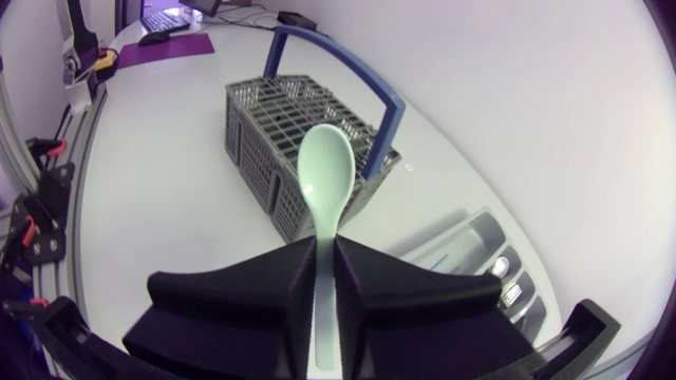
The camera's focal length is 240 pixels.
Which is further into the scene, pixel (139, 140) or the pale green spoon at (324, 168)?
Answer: pixel (139, 140)
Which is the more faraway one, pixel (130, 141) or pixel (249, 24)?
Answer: pixel (249, 24)
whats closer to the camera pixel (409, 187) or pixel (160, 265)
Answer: pixel (160, 265)
